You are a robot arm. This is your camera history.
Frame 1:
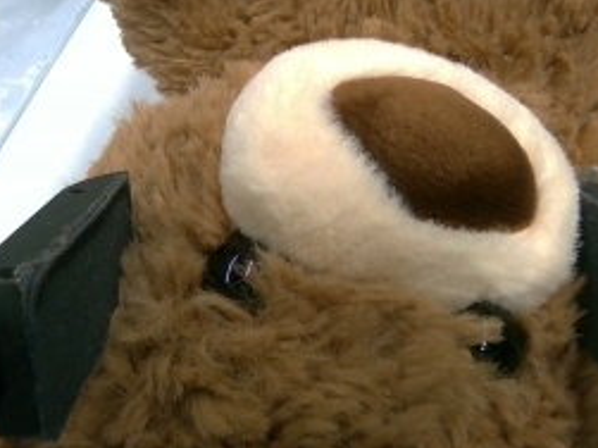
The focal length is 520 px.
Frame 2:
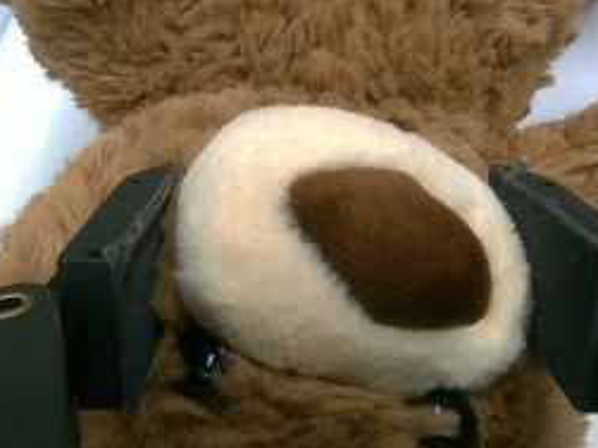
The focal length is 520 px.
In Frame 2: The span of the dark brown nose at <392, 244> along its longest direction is 3.1 centimetres.
